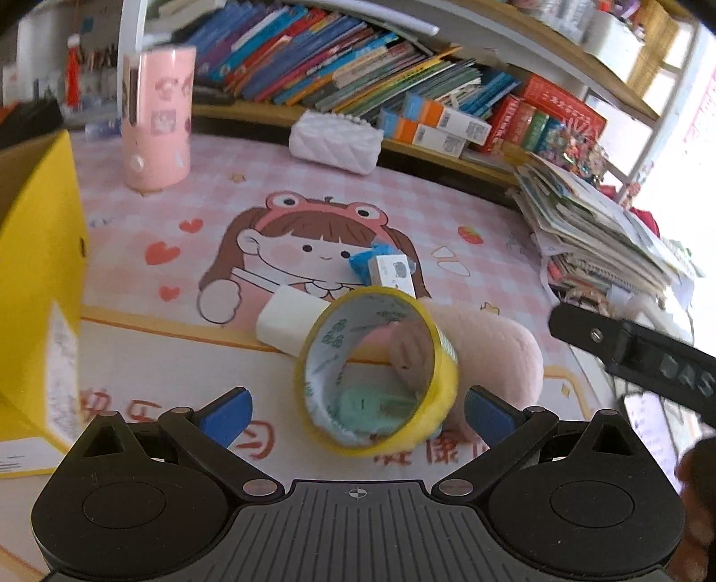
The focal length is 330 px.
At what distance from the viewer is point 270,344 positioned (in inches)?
8.74

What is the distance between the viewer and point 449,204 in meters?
0.46

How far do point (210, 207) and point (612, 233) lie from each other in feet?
1.66

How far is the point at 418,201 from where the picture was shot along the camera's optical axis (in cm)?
43.9

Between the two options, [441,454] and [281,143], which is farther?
[281,143]

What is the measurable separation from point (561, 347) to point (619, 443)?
0.29 meters

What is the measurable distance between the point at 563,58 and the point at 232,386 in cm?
68.6

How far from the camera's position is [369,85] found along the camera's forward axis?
1.533 feet

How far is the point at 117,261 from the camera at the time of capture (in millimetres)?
234

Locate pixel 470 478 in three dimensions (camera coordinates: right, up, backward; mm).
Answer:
(24, -36, -62)

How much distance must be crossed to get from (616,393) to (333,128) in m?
0.48

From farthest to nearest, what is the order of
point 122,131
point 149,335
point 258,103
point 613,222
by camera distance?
point 258,103 > point 613,222 > point 122,131 > point 149,335

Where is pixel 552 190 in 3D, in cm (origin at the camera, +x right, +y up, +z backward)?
(26.8, 16.5, -38.8)

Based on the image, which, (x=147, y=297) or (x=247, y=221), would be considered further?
(x=247, y=221)

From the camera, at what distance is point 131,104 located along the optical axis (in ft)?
0.74

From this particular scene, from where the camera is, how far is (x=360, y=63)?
43.9cm

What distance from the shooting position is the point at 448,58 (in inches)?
17.12

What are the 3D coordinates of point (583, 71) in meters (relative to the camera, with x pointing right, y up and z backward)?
(0.400, 0.427, -0.381)

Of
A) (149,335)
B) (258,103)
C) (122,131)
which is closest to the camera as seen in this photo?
(149,335)

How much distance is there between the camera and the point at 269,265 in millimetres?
280

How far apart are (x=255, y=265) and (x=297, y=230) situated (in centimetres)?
6.8

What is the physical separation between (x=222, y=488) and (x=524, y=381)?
176 mm

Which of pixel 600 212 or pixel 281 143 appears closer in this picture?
pixel 600 212
